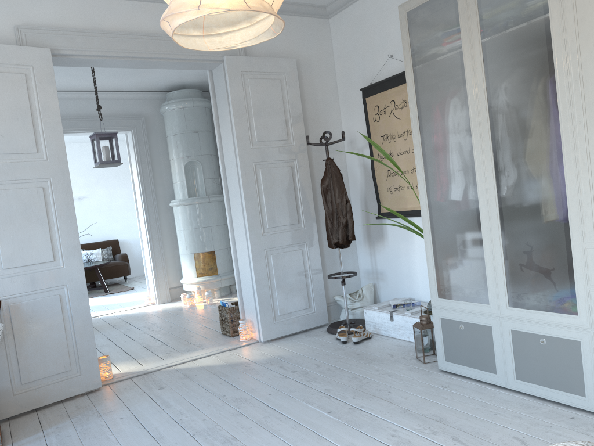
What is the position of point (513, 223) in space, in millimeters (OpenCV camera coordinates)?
(2165, -86, 5140)

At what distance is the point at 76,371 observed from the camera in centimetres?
348

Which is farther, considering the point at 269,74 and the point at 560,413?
the point at 269,74

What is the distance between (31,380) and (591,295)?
10.6 ft

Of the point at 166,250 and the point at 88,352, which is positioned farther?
the point at 166,250

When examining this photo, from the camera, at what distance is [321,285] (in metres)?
4.54

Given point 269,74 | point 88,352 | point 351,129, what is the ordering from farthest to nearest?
point 351,129 → point 269,74 → point 88,352

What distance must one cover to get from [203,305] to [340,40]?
3.51 metres

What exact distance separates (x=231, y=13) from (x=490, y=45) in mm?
4591

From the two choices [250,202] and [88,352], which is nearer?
[88,352]

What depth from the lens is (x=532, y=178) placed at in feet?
15.8

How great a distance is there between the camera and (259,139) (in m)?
4.24

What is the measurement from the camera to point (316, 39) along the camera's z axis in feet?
15.3

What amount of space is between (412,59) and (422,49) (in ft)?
1.36

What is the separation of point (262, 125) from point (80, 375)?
7.65 ft

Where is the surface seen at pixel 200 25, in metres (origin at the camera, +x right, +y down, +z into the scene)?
(-0.28, -0.60, 1.50)

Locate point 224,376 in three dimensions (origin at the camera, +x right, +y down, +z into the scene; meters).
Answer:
(-0.50, 0.99, 3.53)

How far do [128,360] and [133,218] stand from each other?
6.86 meters

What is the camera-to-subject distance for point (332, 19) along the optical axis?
15.4ft

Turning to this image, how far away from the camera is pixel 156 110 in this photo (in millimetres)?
6939

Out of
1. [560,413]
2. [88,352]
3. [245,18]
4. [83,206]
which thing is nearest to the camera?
[245,18]

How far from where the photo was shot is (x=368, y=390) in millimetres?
2956

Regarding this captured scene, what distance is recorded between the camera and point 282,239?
4.34 metres
